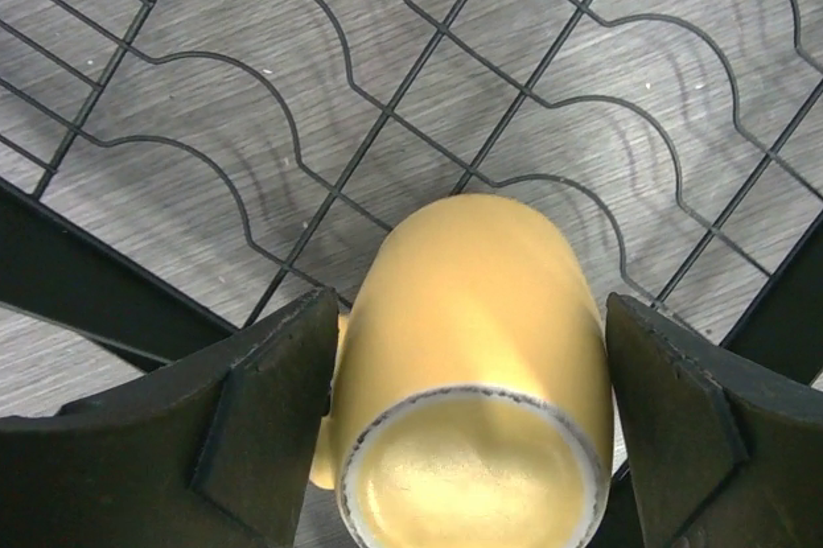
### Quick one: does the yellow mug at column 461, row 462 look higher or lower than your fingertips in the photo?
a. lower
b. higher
a

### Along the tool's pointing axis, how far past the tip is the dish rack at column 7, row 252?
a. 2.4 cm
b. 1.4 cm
a

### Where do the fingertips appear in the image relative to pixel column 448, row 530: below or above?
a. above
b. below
a

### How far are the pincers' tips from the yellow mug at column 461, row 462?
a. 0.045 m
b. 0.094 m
a

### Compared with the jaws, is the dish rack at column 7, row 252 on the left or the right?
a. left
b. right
a

